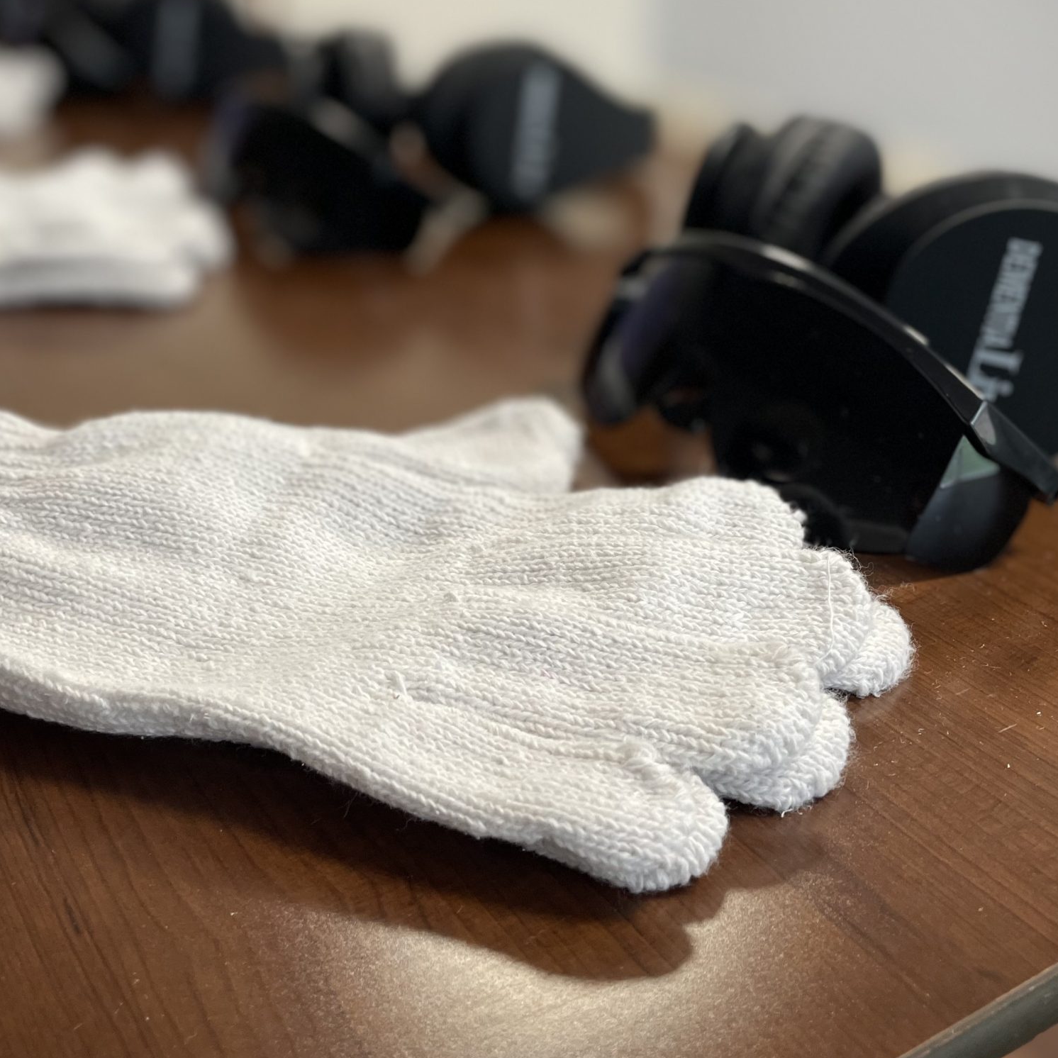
Q1. Distance of the safety glasses seen at (x=817, y=398) relative to the white knit glove seen at (x=356, y=611)?
A1. 108 millimetres

